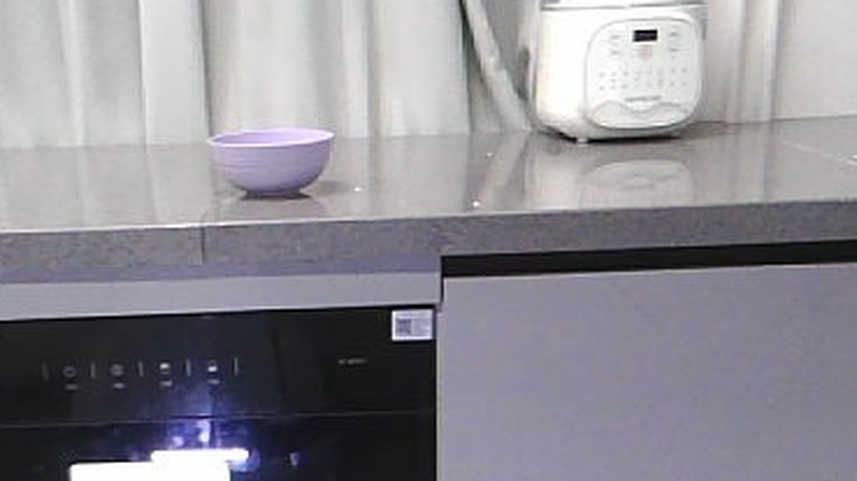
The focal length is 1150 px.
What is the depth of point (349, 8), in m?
1.639
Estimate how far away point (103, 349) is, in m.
1.091
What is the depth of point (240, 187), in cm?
120.8
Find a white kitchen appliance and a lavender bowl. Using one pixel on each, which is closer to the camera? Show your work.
White kitchen appliance: pixel (618, 49), depth ≈ 143.5 cm
Lavender bowl: pixel (268, 163), depth ≈ 116.6 cm
Compare the depths: 116.6 < 143.5
Answer: lavender bowl
